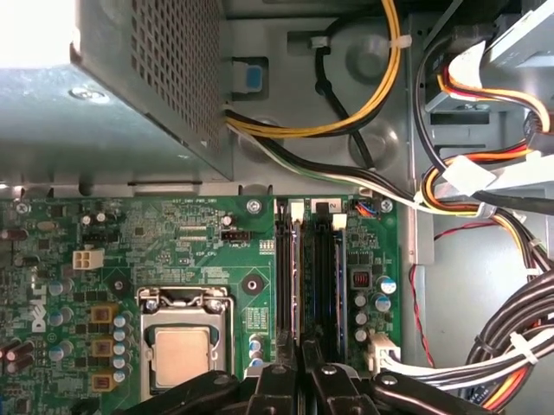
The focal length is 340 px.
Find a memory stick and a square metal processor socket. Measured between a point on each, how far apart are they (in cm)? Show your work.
Memory stick: at (294, 284), depth ≈ 16.8 cm
Square metal processor socket: at (182, 345), depth ≈ 18.3 cm
Difference in the image plane ≈ 6.9 cm
Depth difference = 18.3 − 16.8 = 1.5 cm
Distance = √(difference in the image plane² + depth difference²) = √(6.9² + 1.5²) = 7.1 cm
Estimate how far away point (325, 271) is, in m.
0.18
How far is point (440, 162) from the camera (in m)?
0.13
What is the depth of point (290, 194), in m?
0.20
